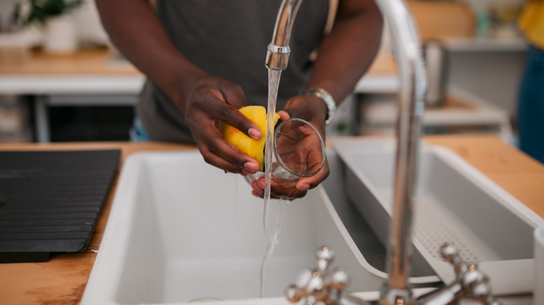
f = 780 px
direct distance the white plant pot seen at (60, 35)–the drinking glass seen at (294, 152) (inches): 62.1
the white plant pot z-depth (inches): 93.3
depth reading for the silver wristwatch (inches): 44.6
